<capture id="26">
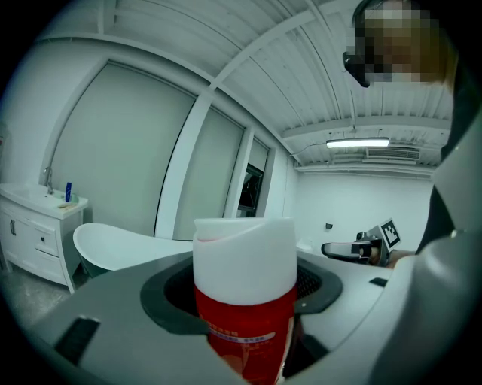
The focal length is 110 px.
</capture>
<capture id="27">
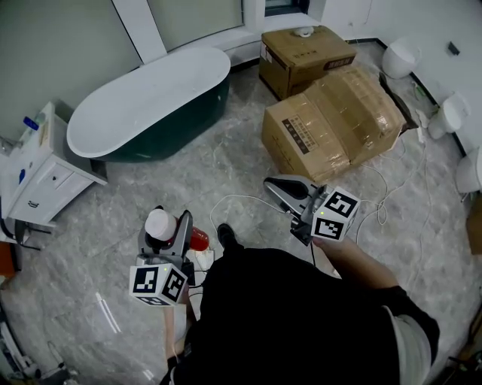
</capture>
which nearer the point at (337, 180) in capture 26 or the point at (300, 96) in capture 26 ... point at (300, 96) in capture 26
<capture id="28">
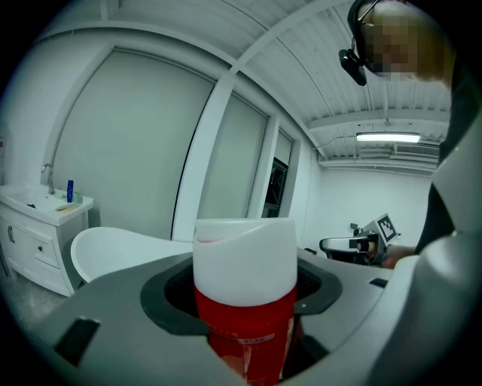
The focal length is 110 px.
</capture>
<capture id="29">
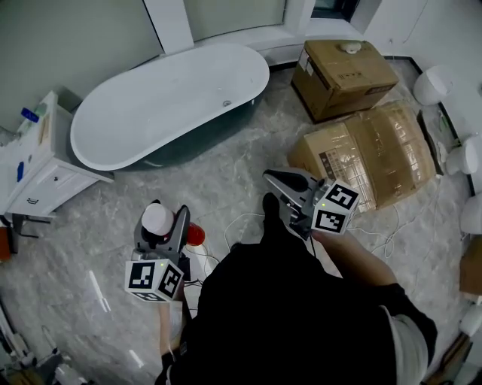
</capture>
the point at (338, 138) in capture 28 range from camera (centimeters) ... 187
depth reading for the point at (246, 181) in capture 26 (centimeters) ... 239
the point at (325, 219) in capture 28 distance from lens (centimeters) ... 254
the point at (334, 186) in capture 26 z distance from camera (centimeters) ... 253
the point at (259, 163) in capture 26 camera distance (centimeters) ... 236
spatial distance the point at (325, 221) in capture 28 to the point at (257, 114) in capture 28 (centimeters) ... 291
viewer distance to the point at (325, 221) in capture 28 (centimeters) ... 253
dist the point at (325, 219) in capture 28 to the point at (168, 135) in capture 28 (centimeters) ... 353
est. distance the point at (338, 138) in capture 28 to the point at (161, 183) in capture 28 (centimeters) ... 319
